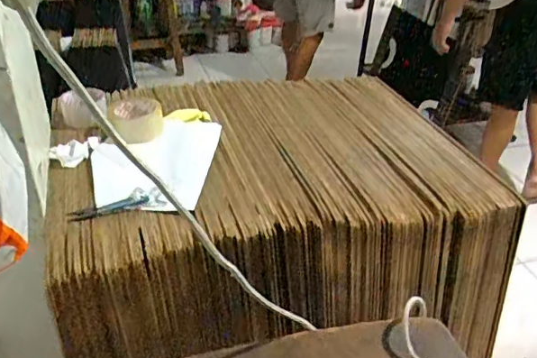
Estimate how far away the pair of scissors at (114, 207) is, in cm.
78.6
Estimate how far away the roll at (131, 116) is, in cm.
100.4
